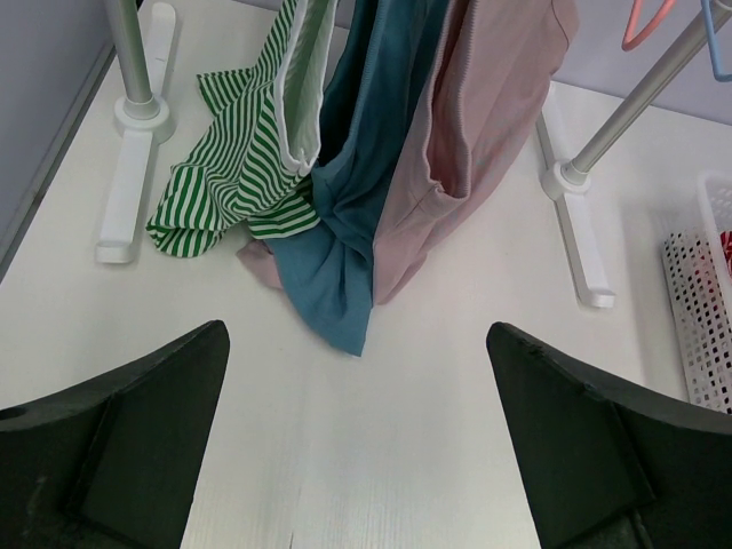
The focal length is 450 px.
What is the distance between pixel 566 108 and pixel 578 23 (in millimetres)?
252

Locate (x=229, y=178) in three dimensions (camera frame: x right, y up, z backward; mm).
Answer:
(-130, 93, -417)

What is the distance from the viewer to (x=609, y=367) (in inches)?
19.27

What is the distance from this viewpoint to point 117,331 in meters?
0.394

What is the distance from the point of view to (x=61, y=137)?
0.497m

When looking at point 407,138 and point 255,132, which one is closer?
point 255,132

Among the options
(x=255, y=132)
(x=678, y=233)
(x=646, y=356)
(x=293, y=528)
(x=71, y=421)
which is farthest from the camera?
(x=678, y=233)

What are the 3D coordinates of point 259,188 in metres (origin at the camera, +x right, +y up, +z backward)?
(-0.076, 0.064, -0.313)

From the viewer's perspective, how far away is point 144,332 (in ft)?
1.306

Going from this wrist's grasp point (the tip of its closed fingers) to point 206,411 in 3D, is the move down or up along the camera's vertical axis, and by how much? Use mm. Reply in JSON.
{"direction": "down", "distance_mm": 20}

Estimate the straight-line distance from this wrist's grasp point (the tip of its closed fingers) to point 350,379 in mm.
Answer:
282

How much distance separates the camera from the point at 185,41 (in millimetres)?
568

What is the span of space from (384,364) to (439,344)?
63mm

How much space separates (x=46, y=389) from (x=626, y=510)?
0.423 m

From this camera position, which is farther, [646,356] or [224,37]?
[224,37]

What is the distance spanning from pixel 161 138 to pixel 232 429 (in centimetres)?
32.1

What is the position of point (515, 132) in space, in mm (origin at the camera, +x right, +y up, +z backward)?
(162, 161, -487)

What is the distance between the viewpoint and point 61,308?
0.392 meters

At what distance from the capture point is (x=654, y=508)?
0.068 m

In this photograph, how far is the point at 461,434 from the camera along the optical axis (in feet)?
1.375

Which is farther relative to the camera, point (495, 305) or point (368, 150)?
point (495, 305)

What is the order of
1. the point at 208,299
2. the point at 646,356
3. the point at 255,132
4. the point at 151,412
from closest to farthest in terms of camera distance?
the point at 151,412, the point at 255,132, the point at 208,299, the point at 646,356

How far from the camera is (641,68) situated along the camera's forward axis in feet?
2.266

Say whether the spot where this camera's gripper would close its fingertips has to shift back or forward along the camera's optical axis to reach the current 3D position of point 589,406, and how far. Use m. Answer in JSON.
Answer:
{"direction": "back", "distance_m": 0.062}

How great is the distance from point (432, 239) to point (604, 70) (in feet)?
1.570

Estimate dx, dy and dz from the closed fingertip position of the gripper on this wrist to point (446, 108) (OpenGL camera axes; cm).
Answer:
(5.0, 12.4, -12.3)

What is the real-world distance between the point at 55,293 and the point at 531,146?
1.956 ft
